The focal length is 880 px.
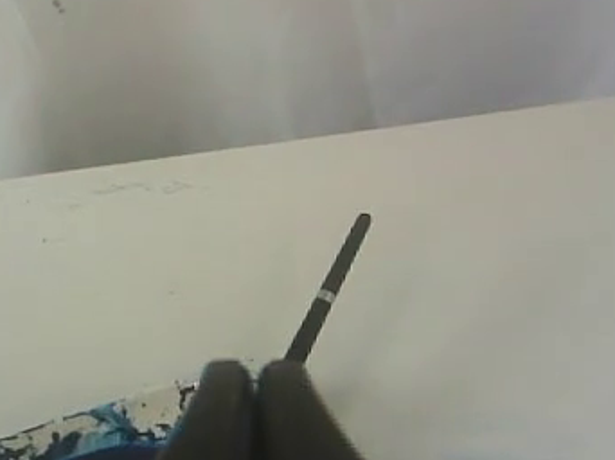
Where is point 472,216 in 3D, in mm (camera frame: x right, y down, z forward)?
(100, -8, 550)

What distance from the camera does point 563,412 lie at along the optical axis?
44.4 centimetres

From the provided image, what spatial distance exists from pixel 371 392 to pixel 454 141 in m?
0.209

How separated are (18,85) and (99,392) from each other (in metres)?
0.308

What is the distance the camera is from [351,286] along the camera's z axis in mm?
523

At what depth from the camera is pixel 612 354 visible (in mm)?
464

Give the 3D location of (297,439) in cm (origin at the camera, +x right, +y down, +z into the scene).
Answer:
(-0.1, 2.2, 9.5)

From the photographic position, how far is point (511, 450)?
0.434 metres

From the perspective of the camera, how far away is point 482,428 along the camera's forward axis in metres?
0.444

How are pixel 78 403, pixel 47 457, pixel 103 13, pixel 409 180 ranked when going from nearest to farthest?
pixel 47 457, pixel 78 403, pixel 409 180, pixel 103 13

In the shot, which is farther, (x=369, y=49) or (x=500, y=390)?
(x=369, y=49)

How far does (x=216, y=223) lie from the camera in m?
0.581

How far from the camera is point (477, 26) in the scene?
0.648 m

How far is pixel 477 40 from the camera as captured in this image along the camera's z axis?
2.153 feet

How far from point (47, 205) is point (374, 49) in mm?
266

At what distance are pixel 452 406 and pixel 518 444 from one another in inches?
1.43

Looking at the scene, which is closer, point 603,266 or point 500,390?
point 500,390

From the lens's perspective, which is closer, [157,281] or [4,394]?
[4,394]

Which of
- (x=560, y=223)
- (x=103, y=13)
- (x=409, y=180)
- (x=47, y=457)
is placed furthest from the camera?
(x=103, y=13)

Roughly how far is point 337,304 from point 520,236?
11.5cm

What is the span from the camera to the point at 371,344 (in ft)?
1.611

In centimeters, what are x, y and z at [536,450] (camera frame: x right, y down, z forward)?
(10.6, 10.3, 43.2)

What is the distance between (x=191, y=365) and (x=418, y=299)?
13.3 centimetres
